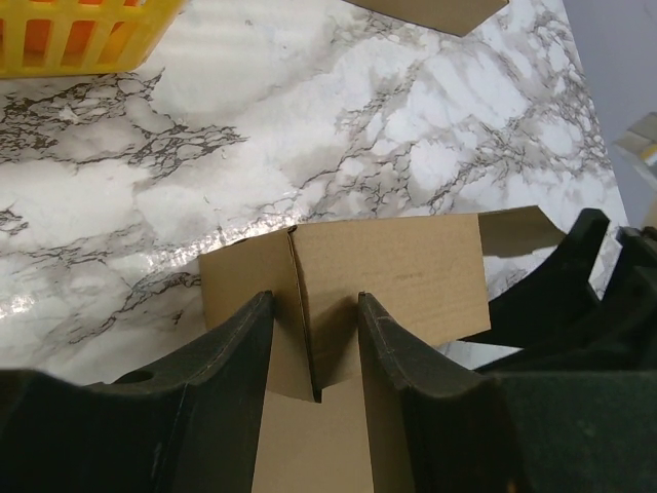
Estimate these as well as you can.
What's the depth to the point at (94, 156)?

19.9 cm

Could you work out the distance between the point at (437, 85) and the point at (291, 175)?

19.1 cm

how far is the point at (266, 274) from the point at (121, 102) in real life

13.3 cm

Check if the point at (107, 177) is closer to camera than the point at (266, 274). (yes/no)

no

Range to the point at (17, 232)?

17.7 cm

So how far away from us is the point at (437, 85) in this picture?

36.6 cm

Determine the distance from the point at (107, 177) to the point at (17, 232).

4.6 cm

